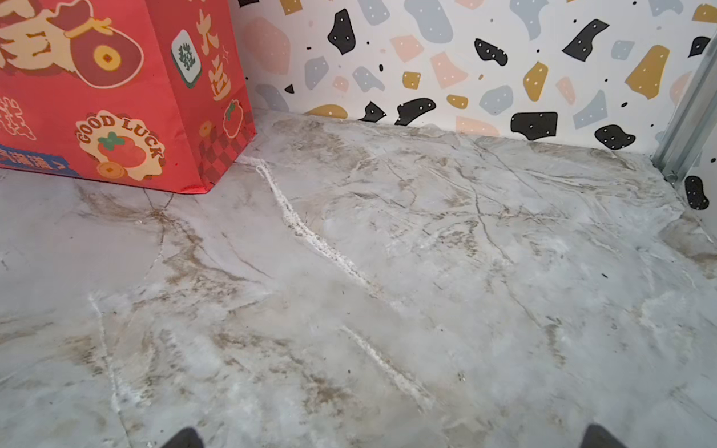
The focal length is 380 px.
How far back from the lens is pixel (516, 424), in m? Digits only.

0.191

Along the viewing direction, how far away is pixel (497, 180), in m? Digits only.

0.365

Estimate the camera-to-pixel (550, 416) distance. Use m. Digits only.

0.193

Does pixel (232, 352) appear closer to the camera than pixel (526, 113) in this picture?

Yes.

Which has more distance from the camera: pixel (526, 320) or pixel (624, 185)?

pixel (624, 185)

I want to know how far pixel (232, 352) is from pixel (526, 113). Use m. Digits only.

0.411

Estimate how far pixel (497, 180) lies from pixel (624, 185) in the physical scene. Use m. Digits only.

0.131

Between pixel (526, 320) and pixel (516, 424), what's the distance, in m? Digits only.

0.068

